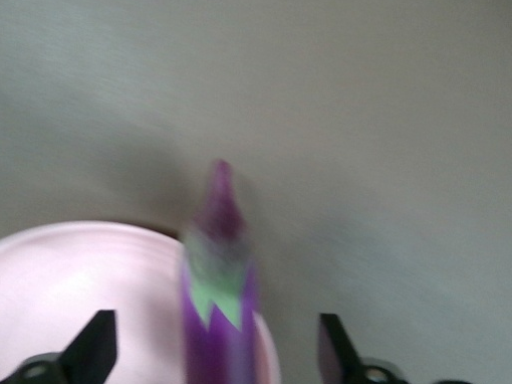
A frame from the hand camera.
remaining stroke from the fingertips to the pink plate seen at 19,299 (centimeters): 5
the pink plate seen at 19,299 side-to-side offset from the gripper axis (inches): left: 4
